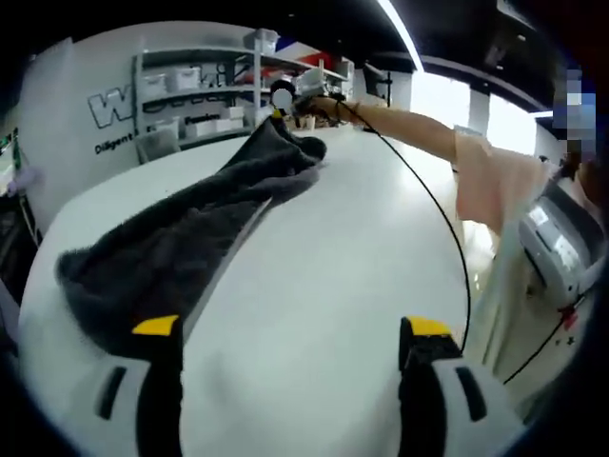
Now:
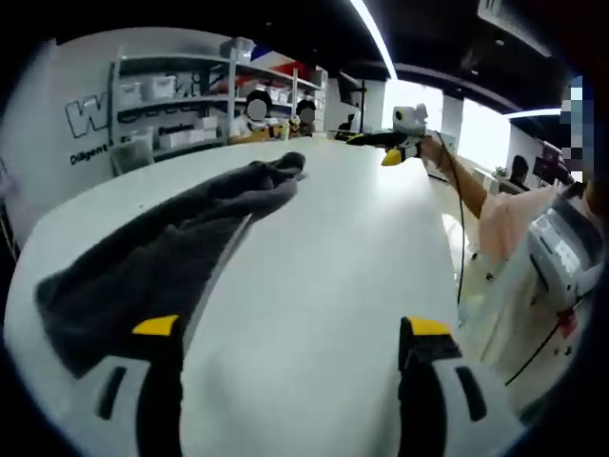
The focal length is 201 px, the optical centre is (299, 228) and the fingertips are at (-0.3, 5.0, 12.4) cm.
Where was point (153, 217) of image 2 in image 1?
[177, 200]
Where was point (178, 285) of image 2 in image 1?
[195, 261]
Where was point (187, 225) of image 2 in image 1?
[210, 207]
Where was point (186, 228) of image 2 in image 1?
[208, 210]
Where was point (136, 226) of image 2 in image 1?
[161, 207]
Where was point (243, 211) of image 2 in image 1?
[263, 196]
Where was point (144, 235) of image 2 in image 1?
[167, 218]
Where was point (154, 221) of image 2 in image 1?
[178, 203]
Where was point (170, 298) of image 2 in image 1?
[187, 274]
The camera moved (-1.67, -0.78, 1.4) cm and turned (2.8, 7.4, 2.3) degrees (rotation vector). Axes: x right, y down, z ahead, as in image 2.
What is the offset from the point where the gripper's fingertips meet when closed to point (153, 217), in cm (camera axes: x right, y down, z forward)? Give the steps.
In image 1: (177, 200)
Lens distortion: too large to triangulate
Depth ≈ 25.1 cm
Right of the camera ≈ -22.6 cm
Down from the camera ≈ -1.8 cm
From the fingertips = (right, down, depth) - fingertips = (-22.6, -1.8, 25.1) - (-0.3, 5.0, 12.4) = (-22.3, -6.8, 12.7) cm
Is that point where the fingertips would close? no
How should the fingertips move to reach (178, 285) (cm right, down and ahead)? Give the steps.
In image 1: (195, 261)
Lens distortion: too large to triangulate
Depth ≈ 18.1 cm
Right of the camera ≈ -13.0 cm
Down from the camera ≈ 6.0 cm
From the fingertips = (right, down, depth) - fingertips = (-13.0, 6.0, 18.1) - (-0.3, 5.0, 12.4) = (-12.7, 1.0, 5.7) cm
Is that point where the fingertips would close? no
